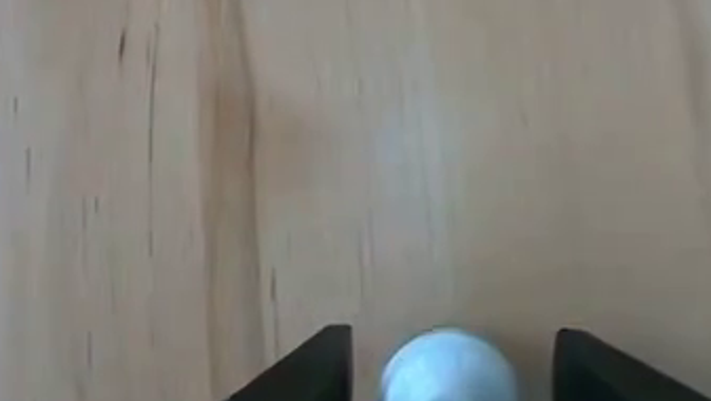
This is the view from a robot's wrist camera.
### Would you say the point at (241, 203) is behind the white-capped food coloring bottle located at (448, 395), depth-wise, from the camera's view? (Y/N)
Y

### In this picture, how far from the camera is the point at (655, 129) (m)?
0.117 m from the camera.

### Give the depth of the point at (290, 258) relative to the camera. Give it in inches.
4.8 in from the camera.

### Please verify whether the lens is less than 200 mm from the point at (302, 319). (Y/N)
Y

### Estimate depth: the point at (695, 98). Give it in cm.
11.7 cm, roughly.

